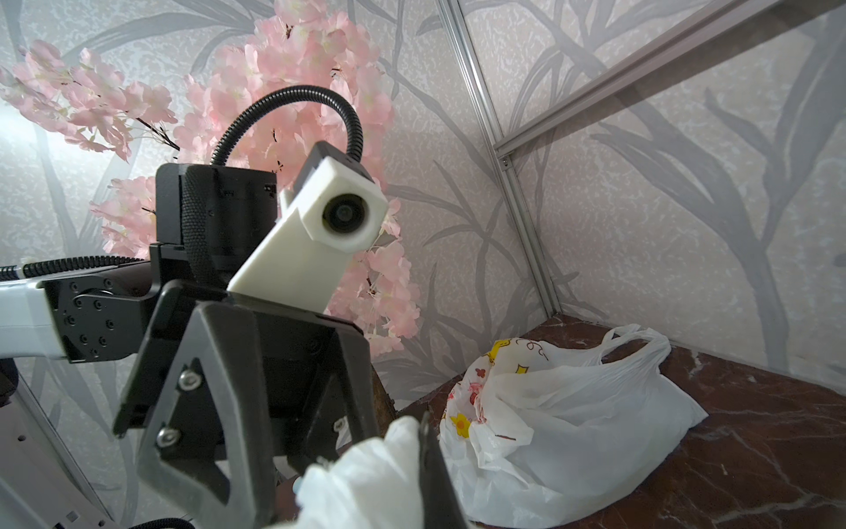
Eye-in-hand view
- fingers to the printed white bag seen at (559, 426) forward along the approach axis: 7.7 in.
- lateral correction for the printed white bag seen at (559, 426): Right.
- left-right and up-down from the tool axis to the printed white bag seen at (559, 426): Right: 7.3 in, then down: 10.0 in.
